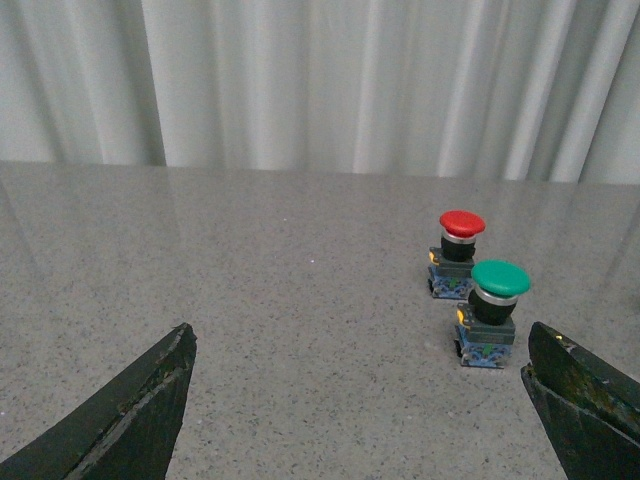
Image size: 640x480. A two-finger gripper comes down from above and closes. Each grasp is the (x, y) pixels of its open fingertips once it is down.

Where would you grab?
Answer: [[449, 295], [536, 321]]

